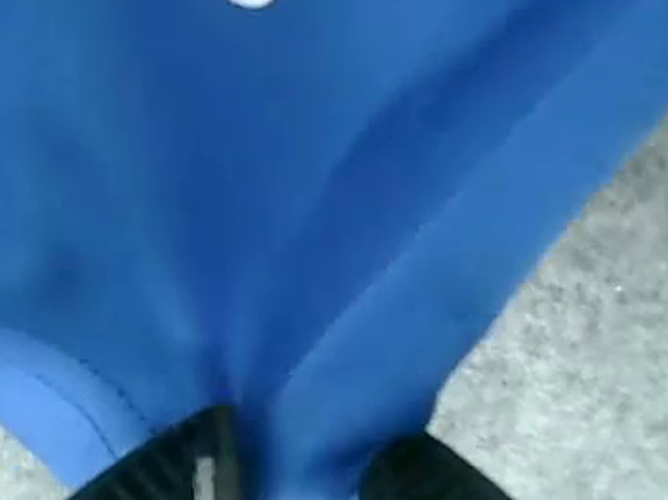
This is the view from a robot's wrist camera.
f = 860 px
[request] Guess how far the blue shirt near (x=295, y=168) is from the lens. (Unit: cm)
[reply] 13.1 centimeters
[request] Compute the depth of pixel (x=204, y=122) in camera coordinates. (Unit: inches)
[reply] 5.1 inches
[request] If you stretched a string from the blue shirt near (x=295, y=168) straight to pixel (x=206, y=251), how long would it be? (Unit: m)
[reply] 0.019 meters
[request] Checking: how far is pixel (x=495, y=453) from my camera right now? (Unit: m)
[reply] 0.164 meters
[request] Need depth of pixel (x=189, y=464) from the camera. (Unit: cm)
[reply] 11.4 centimeters
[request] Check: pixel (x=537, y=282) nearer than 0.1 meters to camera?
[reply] no
